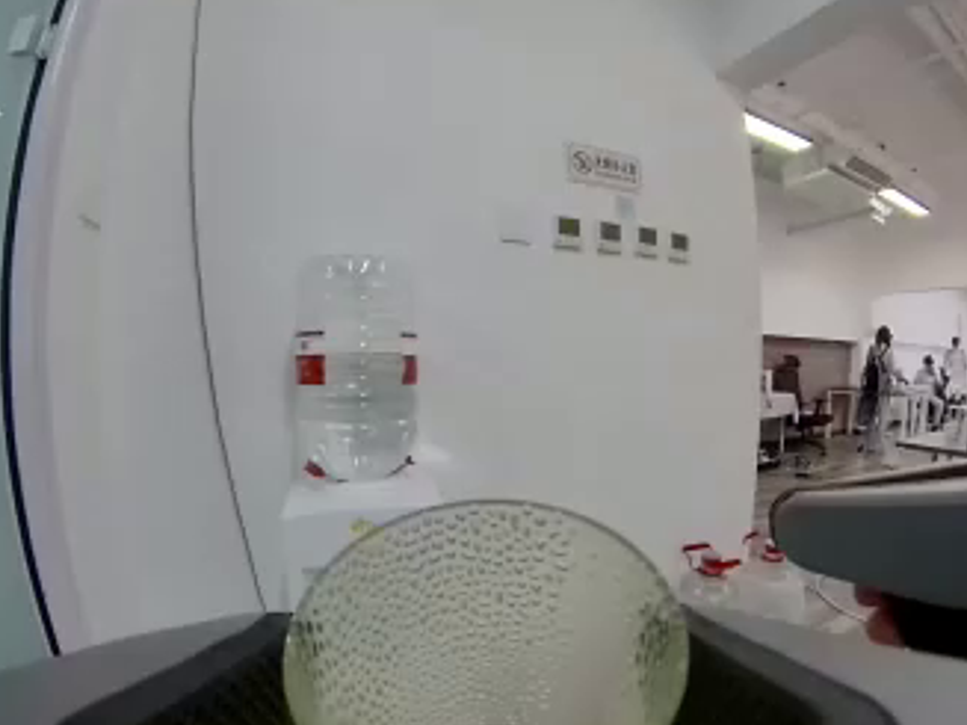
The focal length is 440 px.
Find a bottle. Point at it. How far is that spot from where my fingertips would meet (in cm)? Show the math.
Where the fingertips would meet: pixel (512, 591), depth ≈ 11.0 cm
Bottle: pixel (356, 350), depth ≈ 81.9 cm
Forward = object depth - fingertip depth = 81.9 - 11.0 = 70.9 cm
Right of the fingertips ≈ -24.3 cm
Down from the fingertips ≈ -12.0 cm
Distance = √(forward² + right² + down²) = √(70.9² + (-24.3)² + (-12.0)²) = 75.9 cm
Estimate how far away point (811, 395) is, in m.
5.289
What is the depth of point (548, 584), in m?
0.101
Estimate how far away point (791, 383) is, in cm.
499.1
